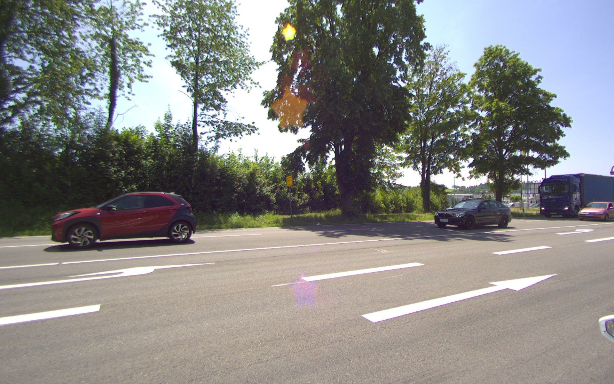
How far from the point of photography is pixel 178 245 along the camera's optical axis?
8738 millimetres

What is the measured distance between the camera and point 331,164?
2525 cm

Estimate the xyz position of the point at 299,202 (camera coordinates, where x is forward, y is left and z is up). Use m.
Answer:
(25.79, 0.83, -0.67)

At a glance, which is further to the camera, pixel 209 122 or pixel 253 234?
pixel 209 122

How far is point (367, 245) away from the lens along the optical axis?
9.13 metres

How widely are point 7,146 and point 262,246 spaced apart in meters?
15.6

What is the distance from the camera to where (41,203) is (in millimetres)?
15806

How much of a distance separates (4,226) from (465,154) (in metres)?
40.8

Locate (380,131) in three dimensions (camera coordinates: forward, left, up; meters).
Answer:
(20.76, -4.71, 4.02)

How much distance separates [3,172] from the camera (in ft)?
50.0

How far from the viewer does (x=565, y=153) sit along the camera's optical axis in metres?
34.7

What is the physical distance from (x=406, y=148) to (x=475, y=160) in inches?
306

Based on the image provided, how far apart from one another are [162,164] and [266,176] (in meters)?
8.18

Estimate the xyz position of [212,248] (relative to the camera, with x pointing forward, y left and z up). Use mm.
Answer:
(8352, 2576, -1377)

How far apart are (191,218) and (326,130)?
36.5ft

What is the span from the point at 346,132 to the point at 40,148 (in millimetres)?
17304

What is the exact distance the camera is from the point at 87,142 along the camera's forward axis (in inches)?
689

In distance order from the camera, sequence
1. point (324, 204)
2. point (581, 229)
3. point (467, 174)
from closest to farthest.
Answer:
point (581, 229)
point (324, 204)
point (467, 174)

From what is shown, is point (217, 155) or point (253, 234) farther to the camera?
point (217, 155)

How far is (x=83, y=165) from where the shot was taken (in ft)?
56.0

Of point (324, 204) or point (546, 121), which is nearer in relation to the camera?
point (324, 204)

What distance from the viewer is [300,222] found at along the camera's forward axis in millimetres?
18494

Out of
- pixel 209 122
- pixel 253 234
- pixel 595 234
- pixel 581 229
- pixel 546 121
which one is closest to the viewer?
pixel 253 234
